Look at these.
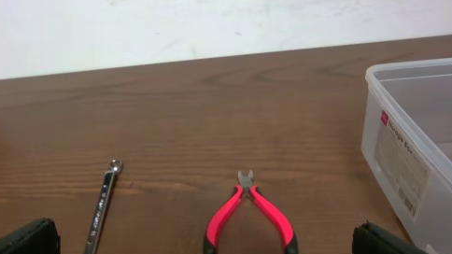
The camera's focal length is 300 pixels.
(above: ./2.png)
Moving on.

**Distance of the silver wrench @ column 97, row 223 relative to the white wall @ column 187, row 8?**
40.4 centimetres

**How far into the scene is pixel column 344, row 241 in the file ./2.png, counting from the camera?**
26.5 centimetres

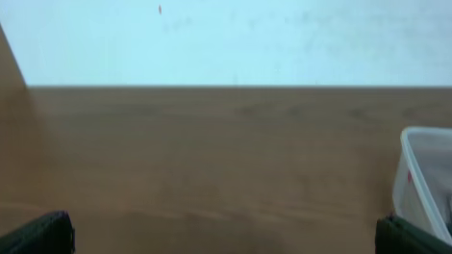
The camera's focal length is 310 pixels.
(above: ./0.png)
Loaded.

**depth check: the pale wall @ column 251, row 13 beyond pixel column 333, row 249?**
Yes

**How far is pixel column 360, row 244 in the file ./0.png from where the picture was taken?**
35.1 centimetres

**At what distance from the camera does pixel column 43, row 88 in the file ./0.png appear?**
71.0 centimetres

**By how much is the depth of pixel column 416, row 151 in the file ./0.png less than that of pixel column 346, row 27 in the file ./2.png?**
21.0 centimetres

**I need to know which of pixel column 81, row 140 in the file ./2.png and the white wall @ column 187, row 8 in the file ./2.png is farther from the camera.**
The white wall @ column 187, row 8 in the file ./2.png

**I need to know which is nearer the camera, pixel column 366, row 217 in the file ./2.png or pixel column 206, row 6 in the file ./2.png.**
Pixel column 366, row 217 in the file ./2.png

